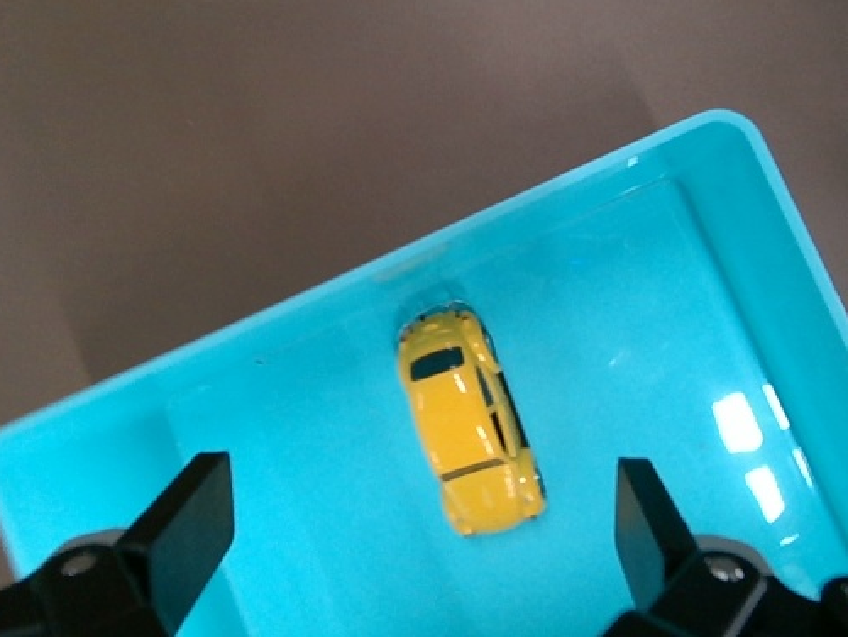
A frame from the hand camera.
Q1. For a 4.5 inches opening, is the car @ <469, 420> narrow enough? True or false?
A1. true

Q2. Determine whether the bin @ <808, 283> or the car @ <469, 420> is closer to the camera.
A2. bin

